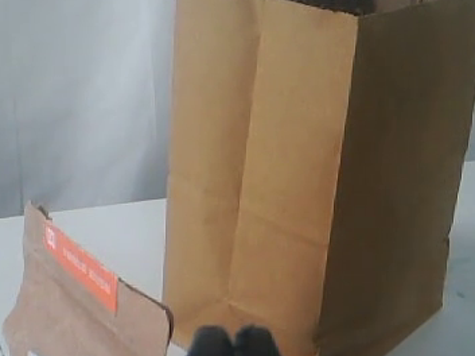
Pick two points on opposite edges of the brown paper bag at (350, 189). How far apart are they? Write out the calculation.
Real span ≈ 21.7 cm
Edge pixels: (170, 179), (455, 195)
Span in the image = √((455 − 170)² + (195 − 179)²) = 285 px
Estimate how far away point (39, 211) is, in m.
0.30
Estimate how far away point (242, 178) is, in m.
0.42
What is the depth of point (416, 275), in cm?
50.2
